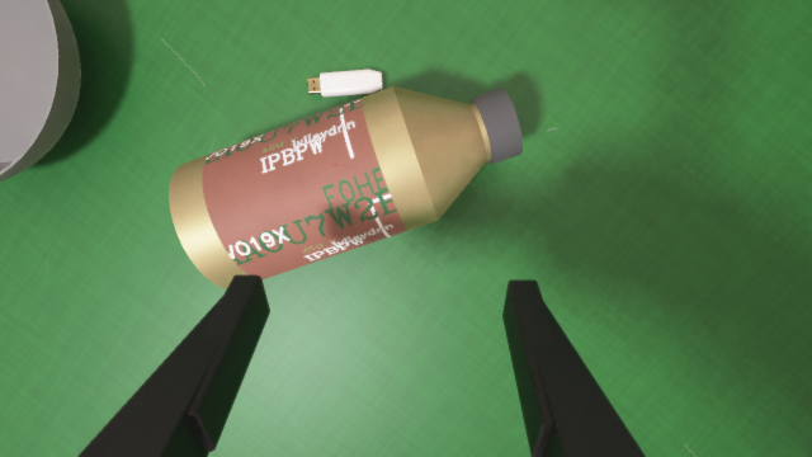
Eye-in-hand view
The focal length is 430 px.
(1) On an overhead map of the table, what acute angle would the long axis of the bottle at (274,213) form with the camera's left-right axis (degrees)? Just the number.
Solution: 19
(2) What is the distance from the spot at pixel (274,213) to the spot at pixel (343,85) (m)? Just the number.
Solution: 0.084
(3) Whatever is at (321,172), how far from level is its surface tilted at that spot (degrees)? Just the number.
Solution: 5
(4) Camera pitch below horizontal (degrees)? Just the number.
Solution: 84
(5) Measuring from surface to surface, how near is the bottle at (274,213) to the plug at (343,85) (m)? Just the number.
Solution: 0.017
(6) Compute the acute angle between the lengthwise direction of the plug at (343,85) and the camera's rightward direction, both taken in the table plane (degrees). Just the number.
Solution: 3
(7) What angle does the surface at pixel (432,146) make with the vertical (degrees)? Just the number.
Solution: 58
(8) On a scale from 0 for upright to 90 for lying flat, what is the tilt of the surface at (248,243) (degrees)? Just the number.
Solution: 64
